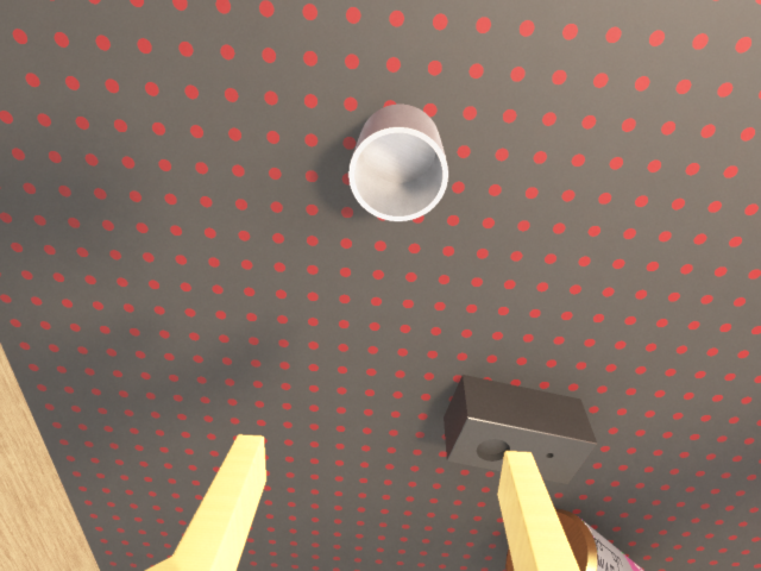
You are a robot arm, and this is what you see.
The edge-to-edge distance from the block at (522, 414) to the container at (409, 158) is 0.13 metres.
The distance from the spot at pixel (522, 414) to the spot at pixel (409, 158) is 0.17 metres.
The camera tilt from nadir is 34°.
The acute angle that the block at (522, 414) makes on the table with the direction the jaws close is 12°.
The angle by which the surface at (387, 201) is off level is 88°.
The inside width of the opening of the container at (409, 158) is 0.04 metres.
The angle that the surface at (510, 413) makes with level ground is 90°.
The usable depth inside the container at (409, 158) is 0.03 metres.
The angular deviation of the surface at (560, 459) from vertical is 90°.
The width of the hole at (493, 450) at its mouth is 0.02 metres.
